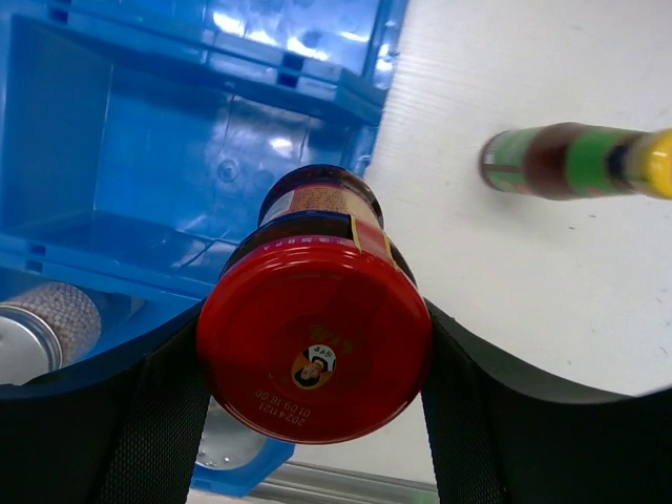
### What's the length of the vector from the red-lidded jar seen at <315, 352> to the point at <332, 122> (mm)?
approx. 272 mm

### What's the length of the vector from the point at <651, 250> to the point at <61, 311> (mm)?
approx. 497 mm

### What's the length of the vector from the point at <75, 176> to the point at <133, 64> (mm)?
approx. 100 mm

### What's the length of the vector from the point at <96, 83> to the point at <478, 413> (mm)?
approx. 361 mm

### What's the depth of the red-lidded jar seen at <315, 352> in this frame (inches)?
approx. 4.4 in

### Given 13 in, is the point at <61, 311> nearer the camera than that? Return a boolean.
true

